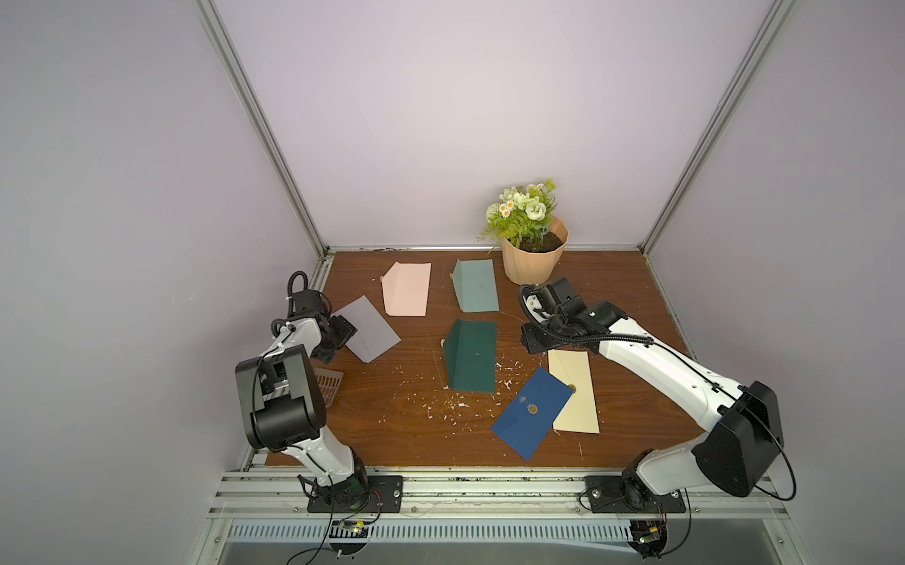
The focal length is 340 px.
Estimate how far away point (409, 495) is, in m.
0.767
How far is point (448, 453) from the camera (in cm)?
80.7
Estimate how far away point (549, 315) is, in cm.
64.3
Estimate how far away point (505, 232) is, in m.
0.862
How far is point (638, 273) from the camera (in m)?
1.182
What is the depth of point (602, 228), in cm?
118.0
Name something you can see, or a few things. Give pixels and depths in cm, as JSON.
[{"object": "dark green envelope", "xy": [470, 345], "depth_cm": 99.9}, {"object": "mint green envelope", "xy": [475, 281], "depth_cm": 113.6}, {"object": "artificial green flower plant", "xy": [520, 217], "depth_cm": 90.0}]
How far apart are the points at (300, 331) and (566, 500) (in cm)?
66.4
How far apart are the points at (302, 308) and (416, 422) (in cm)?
39.2
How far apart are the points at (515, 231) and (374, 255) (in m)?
0.610
